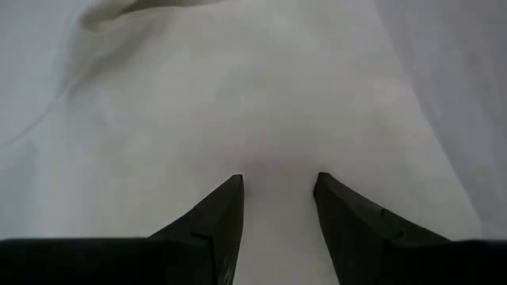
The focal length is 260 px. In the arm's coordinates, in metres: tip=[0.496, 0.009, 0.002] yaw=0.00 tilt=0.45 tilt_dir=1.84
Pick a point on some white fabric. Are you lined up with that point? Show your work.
White fabric: at (254, 88)
Going straight down, the gripper lands at: (280, 186)
Gap right in the image ~ -0.011 m
Gap up in the image ~ 0.044 m
Image right, in the arm's axes = (cos(yaw), sin(yaw)) = (cos(0.00), sin(0.00)) = (1.000, 0.000)
Image up, in the arm's axes = (-sin(yaw), cos(yaw)) = (0.000, 1.000)
Move = gap right * image right + gap up * image up = -0.011 * (1.000, 0.000) + 0.044 * (0.000, 1.000) = (-0.011, 0.044) m
Target = tip + move = (0.496, 0.009) + (-0.011, 0.044) = (0.485, 0.053) m
Distance to move = sqrt((-0.011)**2 + 0.044**2) = 0.045 m
Lined up (within 0.02 m)? 0.045 >= 0.02, so no
